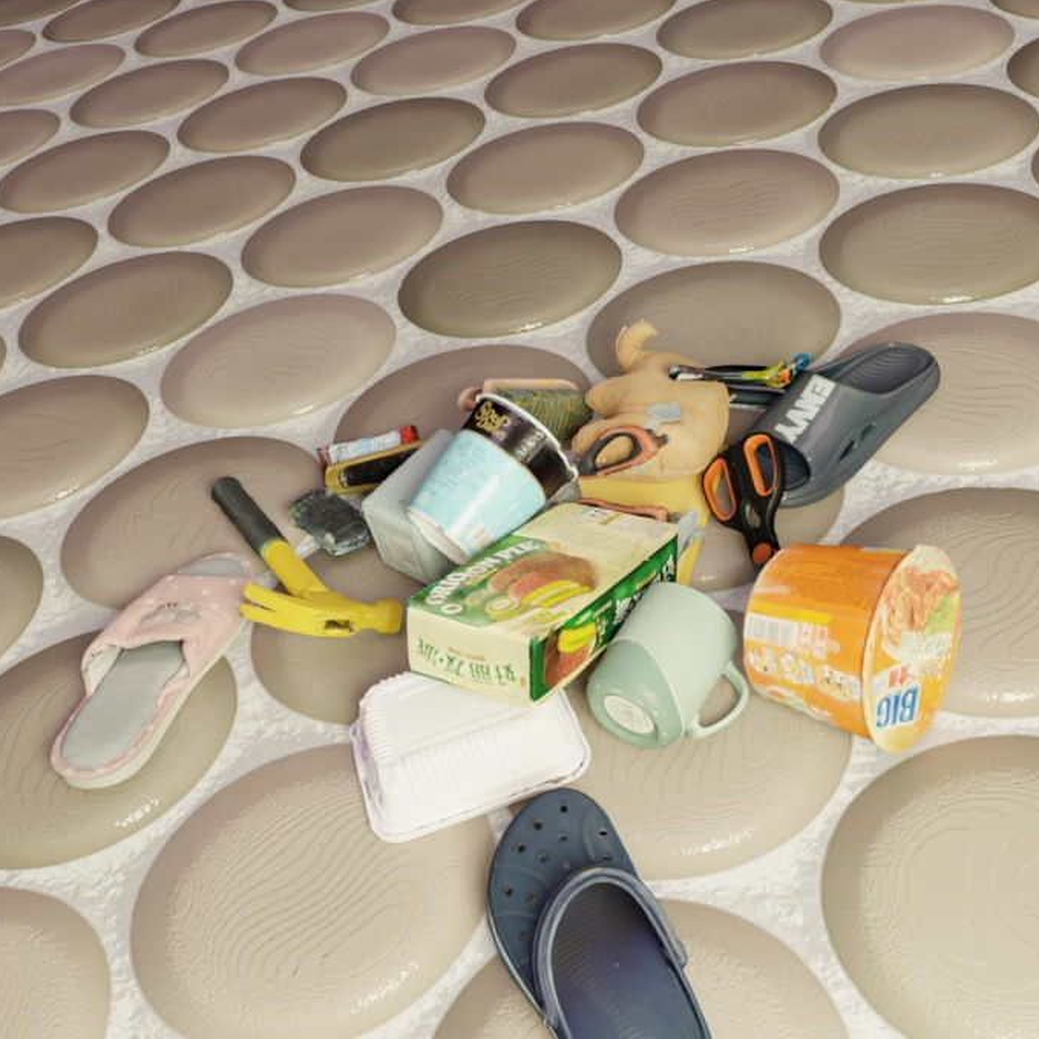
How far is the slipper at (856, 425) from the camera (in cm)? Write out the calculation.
Opposite edges: (782, 505), (932, 355)
Physical size across the view ≈ 19.7 cm
Apparent size = √((932 - 782)² + (505 - 355)²) = 212 px
Focal length ≈ 1410 px
Distance = focal length · physical size / apparent size = 1410 · 19.7 / 212 = 131.0 cm
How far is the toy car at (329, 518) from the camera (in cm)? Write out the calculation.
Opposite edges: (302, 495), (362, 548)
Physical size across the view ≈ 7.6 cm
Apparent size = √((362 - 302)² + (548 - 495)²) = 80 px
Distance = focal length · physical size / apparent size = 1410 · 7.6 / 80 = 133.9 cm
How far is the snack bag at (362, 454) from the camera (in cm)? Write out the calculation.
Opposite edges: (318, 463), (418, 432)
Physical size across the view ≈ 10.5 cm
Apparent size = √((418 - 318)² + (463 - 432)²) = 105 px
Distance = focal length · physical size / apparent size = 1410 · 10.5 / 105 = 141.0 cm
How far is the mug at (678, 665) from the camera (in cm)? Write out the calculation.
Opposite edges: (663, 583), (663, 747)
Physical size across the view ≈ 12.5 cm
Apparent size = 747 - 583 = 164 px
Distance = focal length · physical size / apparent size = 1410 · 12.5 / 164 = 107.5 cm
